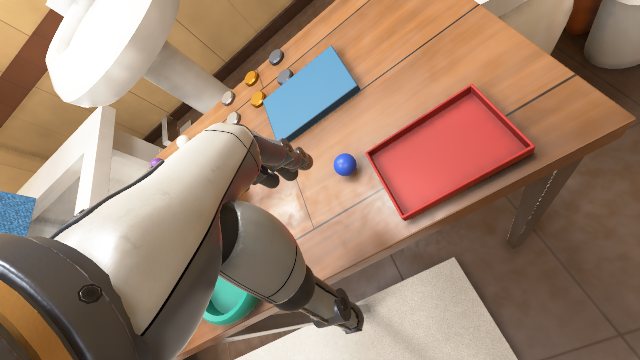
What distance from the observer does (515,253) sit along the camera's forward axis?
2.858ft

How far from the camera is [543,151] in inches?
9.56

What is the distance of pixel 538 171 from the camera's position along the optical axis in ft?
0.80

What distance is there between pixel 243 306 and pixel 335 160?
203 mm

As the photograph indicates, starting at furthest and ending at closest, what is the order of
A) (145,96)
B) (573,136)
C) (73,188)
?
(145,96) → (73,188) → (573,136)

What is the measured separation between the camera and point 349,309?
5.79 inches

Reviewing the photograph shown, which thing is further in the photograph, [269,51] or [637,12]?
[269,51]

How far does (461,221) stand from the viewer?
0.98m

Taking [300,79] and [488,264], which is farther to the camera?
[488,264]

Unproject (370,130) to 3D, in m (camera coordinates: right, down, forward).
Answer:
(0.063, -0.062, 0.341)

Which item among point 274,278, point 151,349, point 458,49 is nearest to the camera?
point 151,349

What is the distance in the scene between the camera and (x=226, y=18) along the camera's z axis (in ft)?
5.90

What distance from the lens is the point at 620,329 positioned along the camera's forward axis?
711 millimetres

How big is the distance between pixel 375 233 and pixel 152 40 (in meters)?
0.94

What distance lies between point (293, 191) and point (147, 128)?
7.801ft

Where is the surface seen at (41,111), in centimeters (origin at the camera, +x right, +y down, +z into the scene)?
(-190.7, -46.9, 187.8)

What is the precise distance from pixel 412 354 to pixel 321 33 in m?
0.98

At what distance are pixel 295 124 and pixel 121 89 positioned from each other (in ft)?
2.71

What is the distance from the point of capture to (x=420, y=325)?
918 mm

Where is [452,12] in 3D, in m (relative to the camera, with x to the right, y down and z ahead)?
(0.163, -0.206, 0.337)

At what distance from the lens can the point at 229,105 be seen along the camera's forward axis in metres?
0.52

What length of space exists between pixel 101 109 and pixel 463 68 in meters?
1.82
